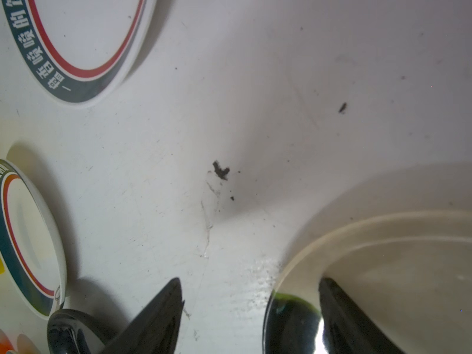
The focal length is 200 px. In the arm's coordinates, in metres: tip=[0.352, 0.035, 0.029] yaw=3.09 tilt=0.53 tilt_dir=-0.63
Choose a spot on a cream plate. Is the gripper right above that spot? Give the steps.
Cream plate: pixel (421, 260)
Where the gripper would land: (263, 262)
Offset right in the picture ≈ 0.069 m
Offset up in the picture ≈ 0.020 m
Picture right, in the arm's axes = (cos(yaw), sin(yaw)) = (cos(3.09), sin(3.09)) = (-0.999, 0.052)
Picture up, in the arm's axes = (-sin(yaw), cos(yaw)) = (-0.052, -0.999)
Move = offset right · picture right + offset up · picture up = 0.069 · (-0.999, 0.052) + 0.020 · (-0.052, -0.999) = (-0.070, -0.016) m
New position = tip + move = (0.352, 0.035) + (-0.070, -0.016) = (0.282, 0.019) m
Distance to move = √((-0.070)² + (-0.016)²) = 0.072 m
Lined up (within 0.02 m)? 0.072 ≥ 0.02, so no
